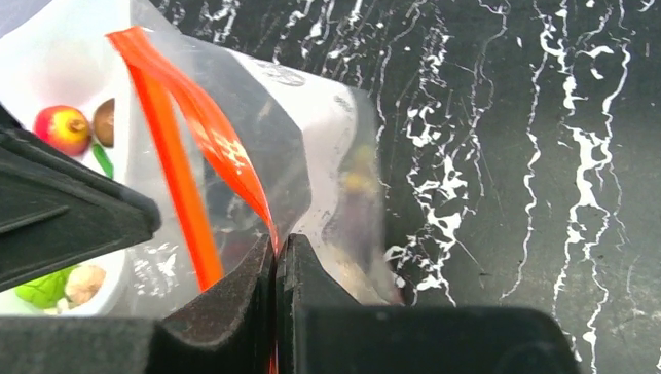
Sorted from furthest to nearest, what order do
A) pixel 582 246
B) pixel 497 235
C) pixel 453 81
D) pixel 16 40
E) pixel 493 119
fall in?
pixel 16 40, pixel 453 81, pixel 493 119, pixel 497 235, pixel 582 246

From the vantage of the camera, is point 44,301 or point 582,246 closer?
point 582,246

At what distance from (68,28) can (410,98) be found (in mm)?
441

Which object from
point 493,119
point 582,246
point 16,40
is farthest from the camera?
point 16,40

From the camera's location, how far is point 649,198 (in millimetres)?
314

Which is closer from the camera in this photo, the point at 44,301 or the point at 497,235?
the point at 497,235

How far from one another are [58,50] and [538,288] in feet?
2.038

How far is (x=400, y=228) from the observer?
38.4 cm

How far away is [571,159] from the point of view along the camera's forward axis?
0.344 metres

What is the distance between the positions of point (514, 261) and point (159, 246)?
0.281 meters

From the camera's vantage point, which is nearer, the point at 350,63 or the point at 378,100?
the point at 378,100

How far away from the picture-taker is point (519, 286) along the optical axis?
0.329 metres

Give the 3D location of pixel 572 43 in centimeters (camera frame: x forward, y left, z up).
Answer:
(37.5, -19.6, 11.7)

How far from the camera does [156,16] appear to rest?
1.662 ft

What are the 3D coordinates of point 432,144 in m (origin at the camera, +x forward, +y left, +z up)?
(0.398, -0.089, 0.037)

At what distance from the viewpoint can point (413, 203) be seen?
387mm

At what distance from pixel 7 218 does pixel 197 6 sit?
0.538 meters

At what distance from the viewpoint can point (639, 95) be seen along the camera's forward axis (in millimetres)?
339

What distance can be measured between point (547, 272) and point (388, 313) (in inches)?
13.04

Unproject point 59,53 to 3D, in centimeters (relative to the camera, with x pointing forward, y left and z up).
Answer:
(57.5, 36.5, 17.9)

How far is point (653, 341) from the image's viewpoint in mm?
286

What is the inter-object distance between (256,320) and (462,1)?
0.427 meters

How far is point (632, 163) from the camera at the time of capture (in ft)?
1.068
